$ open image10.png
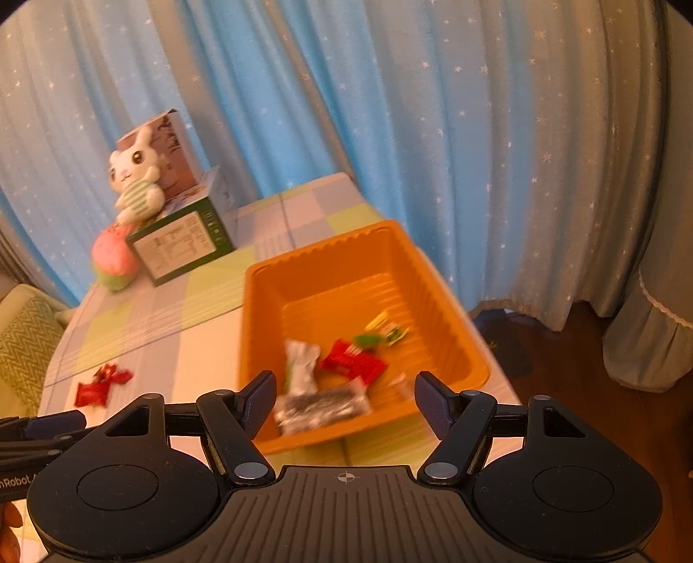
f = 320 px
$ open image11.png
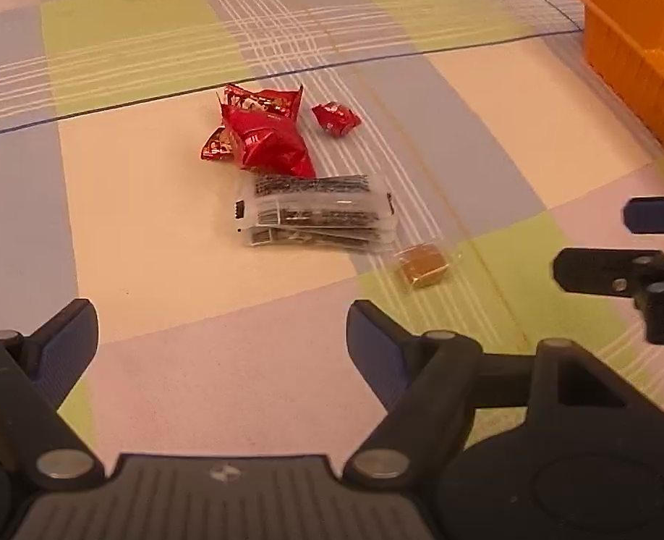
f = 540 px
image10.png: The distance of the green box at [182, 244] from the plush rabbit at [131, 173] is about 189 mm.
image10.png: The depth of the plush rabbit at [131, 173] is 506 mm.
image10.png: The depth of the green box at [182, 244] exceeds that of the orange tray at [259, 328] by 208 mm.
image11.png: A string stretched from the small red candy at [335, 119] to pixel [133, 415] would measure 221 mm.
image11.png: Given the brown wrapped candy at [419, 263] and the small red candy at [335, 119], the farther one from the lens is the small red candy.
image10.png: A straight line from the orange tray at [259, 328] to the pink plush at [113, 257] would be 498 mm long.
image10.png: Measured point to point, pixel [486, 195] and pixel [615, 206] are 528 mm apart.
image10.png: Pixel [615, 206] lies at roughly 817 mm from the camera.
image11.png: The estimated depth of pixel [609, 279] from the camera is 208 mm.
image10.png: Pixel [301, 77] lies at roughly 617 mm from the camera.
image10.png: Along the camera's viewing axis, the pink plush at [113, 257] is 596 mm out.
